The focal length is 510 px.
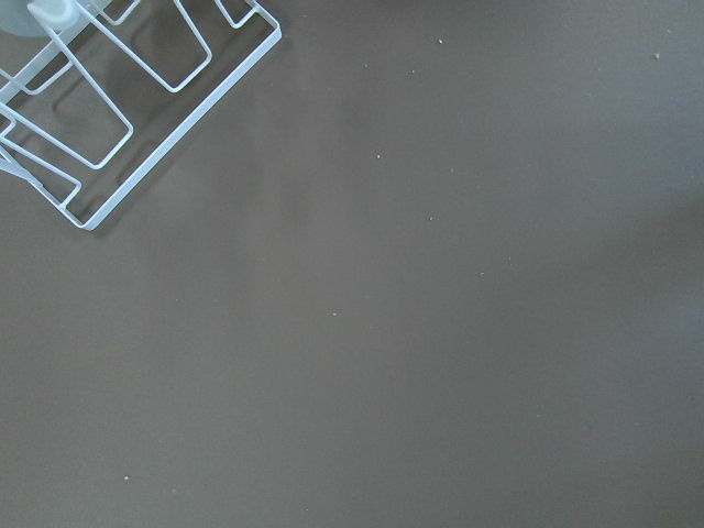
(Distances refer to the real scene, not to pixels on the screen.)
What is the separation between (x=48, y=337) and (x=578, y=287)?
418 millimetres

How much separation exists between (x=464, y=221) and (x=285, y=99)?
0.18 meters

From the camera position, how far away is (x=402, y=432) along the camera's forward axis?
15.50 inches

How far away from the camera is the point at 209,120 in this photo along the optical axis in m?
0.42

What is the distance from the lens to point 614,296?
404 millimetres

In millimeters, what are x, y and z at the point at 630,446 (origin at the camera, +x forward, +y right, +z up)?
(393, 214, -138)

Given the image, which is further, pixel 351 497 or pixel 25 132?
pixel 25 132

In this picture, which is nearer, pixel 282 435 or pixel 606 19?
pixel 282 435

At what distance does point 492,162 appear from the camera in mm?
414

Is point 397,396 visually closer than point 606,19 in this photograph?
Yes

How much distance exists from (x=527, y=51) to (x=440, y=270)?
7.74 inches

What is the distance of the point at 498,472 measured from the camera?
39.1 centimetres

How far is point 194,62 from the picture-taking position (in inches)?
16.53

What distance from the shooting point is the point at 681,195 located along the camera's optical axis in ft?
1.35

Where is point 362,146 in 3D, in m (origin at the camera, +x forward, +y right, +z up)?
(0.415, 0.008, 0.097)

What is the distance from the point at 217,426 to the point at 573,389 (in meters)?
0.28

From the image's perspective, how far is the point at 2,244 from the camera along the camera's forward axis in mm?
407
